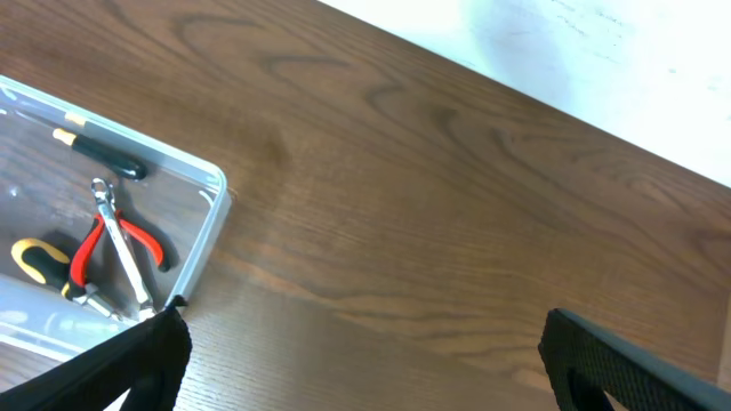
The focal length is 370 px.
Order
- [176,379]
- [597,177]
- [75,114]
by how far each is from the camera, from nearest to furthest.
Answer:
[176,379] < [75,114] < [597,177]

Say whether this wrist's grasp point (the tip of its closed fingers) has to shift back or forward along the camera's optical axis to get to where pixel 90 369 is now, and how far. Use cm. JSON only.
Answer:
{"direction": "back", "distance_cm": 3.0}

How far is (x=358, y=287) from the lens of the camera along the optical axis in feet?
1.391

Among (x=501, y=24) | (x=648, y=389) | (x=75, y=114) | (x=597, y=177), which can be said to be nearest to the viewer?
(x=648, y=389)

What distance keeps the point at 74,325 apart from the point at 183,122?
0.240 meters

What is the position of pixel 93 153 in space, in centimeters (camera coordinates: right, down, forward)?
(-28.9, -5.4, 39.4)

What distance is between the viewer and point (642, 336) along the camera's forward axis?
1.534 feet

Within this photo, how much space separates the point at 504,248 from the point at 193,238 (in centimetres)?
36.5

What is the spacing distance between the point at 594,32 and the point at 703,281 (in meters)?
0.377

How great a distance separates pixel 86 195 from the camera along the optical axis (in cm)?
39.6

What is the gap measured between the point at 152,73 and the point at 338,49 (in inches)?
8.76

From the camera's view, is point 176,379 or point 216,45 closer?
point 176,379

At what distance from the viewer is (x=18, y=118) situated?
0.397 metres

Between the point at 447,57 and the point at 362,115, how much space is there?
0.143m

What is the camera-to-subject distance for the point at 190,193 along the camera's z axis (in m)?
0.411

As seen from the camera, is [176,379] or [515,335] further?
[515,335]

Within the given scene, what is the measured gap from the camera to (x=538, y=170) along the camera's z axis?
483mm

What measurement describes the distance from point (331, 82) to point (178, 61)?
0.182m

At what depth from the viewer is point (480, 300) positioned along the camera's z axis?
0.443m

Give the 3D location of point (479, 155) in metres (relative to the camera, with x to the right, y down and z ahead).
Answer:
(0.149, -0.061, 0.473)

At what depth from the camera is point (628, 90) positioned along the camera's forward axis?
42.4 centimetres

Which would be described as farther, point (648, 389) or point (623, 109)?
point (623, 109)

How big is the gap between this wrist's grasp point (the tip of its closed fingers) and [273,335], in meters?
0.340

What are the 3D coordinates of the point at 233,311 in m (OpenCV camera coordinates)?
(-0.139, 0.116, 0.400)

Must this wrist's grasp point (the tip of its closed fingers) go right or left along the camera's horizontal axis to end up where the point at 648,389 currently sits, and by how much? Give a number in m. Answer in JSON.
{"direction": "right", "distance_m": 0.048}

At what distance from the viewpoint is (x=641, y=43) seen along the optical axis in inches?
14.21

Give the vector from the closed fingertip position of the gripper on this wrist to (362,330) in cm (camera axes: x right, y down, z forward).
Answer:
(0.1, 10.8, 32.2)
